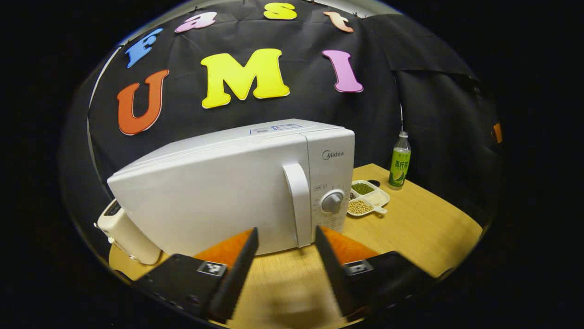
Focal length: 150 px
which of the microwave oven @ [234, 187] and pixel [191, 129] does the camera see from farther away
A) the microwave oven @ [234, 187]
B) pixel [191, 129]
B
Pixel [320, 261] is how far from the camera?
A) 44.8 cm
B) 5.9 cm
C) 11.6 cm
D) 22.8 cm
D
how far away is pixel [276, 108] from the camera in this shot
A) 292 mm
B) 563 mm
B
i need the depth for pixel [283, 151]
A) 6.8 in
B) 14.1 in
A
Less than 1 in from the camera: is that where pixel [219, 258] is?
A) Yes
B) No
B
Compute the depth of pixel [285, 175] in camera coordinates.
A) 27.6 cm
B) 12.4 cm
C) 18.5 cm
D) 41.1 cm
C
